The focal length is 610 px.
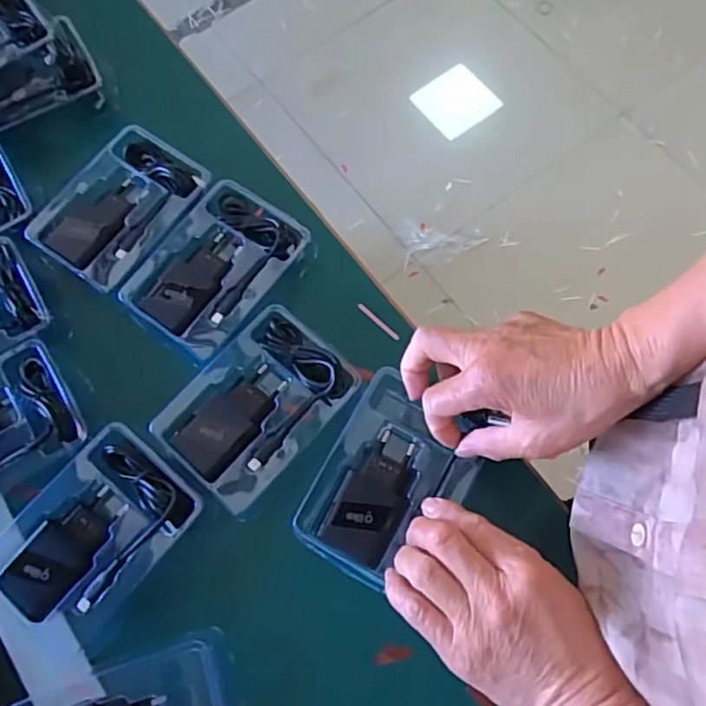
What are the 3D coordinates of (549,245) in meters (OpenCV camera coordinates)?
(0.410, -0.225, 1.271)

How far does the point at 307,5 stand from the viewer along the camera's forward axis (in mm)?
1469

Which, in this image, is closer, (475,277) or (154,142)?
(154,142)

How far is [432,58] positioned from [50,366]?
129.4cm

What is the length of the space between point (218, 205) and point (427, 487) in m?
0.26

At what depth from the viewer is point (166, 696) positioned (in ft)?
1.17

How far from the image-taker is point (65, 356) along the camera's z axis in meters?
0.44

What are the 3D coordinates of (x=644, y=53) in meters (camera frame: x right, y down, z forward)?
(0.712, -0.731, 1.486)

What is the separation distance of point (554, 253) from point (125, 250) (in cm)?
101.9

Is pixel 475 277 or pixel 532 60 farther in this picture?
pixel 532 60

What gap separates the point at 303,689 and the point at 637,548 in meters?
0.23

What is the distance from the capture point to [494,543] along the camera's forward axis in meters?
0.33

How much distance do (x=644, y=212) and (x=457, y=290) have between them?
1.412 feet

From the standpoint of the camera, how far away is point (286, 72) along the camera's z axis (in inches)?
57.81

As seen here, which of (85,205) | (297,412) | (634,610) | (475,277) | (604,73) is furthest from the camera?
(604,73)

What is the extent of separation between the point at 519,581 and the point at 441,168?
47.49 inches

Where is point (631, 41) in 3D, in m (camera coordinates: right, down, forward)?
(0.685, -0.766, 1.498)

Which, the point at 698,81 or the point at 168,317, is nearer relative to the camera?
the point at 168,317

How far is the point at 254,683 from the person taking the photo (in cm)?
37.9

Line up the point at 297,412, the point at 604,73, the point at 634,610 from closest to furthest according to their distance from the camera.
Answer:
1. the point at 634,610
2. the point at 297,412
3. the point at 604,73

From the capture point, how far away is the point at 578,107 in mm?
1595

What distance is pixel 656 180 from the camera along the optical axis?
51.09 inches

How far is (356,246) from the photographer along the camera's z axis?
1.27 m
